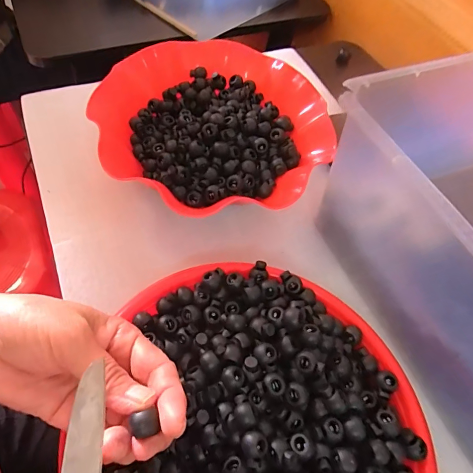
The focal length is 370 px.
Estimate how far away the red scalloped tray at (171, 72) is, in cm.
38.9
